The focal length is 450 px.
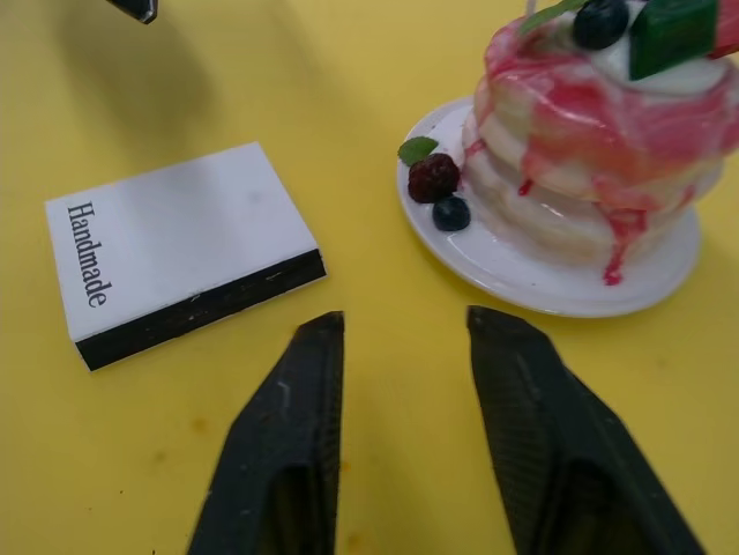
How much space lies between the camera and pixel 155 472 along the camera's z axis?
120 millimetres

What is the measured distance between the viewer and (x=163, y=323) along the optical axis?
14.4cm

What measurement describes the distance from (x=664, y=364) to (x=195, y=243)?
16.8 centimetres

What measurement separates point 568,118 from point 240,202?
11.7cm

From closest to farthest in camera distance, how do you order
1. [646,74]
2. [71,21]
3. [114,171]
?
[646,74]
[114,171]
[71,21]

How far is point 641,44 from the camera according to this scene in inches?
4.59

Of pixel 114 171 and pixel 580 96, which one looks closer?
pixel 580 96

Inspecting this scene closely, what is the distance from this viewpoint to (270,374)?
7.6 cm

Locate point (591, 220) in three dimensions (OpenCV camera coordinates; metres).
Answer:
(0.070, -0.018, 0.140)

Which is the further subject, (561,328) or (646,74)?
(561,328)

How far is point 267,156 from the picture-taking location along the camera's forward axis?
197 mm

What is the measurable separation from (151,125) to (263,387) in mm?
181

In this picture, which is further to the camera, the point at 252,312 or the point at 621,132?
the point at 252,312

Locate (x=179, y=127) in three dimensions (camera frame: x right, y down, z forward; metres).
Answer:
(-0.087, -0.069, 0.206)

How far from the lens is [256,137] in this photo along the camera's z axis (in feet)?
0.671

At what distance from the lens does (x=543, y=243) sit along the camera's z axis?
15.0 centimetres

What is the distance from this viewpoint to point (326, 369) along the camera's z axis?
7.4 centimetres

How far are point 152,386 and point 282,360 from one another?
3.03 inches

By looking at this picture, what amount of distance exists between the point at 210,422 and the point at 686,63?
16.4cm

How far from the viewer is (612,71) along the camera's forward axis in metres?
0.121

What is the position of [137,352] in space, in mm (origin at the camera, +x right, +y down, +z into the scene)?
(-73, 24, 142)

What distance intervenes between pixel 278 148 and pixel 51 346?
11.6 centimetres

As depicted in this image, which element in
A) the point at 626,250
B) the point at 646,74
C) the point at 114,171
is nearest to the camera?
the point at 646,74
